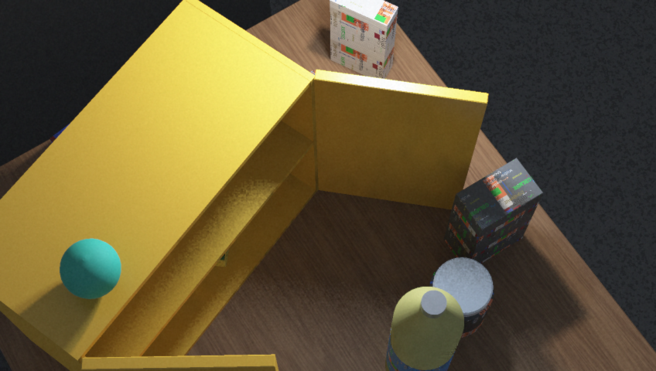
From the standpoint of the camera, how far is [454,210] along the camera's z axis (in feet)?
4.876

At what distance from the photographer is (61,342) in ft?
3.886

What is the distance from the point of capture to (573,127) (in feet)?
8.668

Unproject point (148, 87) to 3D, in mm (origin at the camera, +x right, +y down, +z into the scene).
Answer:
(-219, -120, 1308)

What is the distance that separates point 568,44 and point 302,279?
141.3 centimetres

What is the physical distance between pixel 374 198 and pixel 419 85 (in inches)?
14.07

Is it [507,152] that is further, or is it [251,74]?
[507,152]

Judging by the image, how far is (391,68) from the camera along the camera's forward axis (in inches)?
67.76

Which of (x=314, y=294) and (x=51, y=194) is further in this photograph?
(x=314, y=294)

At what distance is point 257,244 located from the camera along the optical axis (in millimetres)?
1597

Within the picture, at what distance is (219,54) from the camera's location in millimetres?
1325

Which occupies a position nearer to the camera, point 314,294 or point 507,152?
point 314,294

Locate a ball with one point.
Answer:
(90, 268)

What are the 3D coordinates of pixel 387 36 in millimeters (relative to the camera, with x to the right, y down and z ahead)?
(88, -221, 1583)

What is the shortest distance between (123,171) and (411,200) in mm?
510

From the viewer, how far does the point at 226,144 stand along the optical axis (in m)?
1.278

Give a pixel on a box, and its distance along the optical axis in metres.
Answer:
(363, 35), 1.608 metres

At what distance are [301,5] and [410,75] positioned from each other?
0.220 m

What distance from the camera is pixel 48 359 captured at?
1541 millimetres
